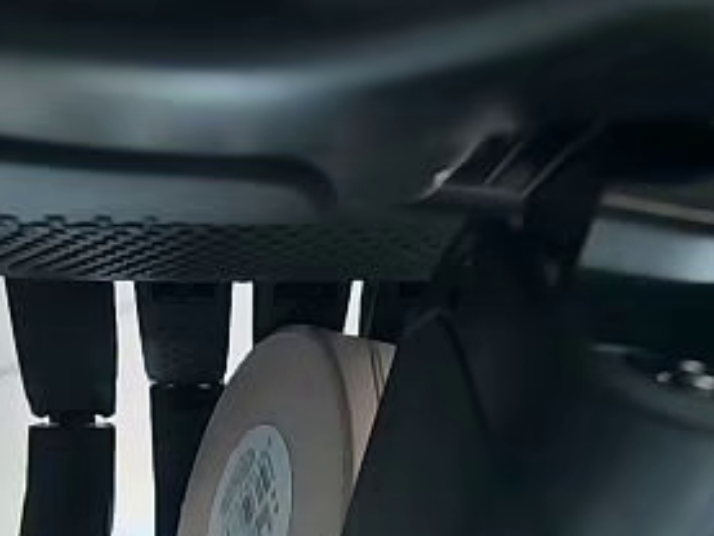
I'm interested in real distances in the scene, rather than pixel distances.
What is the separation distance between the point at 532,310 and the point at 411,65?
19 millimetres

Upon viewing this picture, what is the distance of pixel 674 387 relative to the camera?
54 mm

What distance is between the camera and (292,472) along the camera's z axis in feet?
0.34

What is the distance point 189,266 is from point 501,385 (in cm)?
5.4

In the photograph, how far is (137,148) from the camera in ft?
0.19

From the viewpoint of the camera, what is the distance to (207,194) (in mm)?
63

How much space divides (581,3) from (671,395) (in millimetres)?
25

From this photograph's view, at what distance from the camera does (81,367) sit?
145 mm

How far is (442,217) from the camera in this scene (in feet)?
0.26

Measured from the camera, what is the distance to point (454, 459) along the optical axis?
0.06m

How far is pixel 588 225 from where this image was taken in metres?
0.06

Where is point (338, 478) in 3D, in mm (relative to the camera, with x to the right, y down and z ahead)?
(-2, 26, 93)

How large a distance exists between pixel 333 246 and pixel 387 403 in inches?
1.00

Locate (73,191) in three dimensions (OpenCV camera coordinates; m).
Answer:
(-0.023, -0.006, 0.063)

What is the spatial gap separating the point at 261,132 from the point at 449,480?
31 millimetres

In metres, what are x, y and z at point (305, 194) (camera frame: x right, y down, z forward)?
(-0.004, -0.005, 0.063)

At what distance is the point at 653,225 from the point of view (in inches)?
2.26
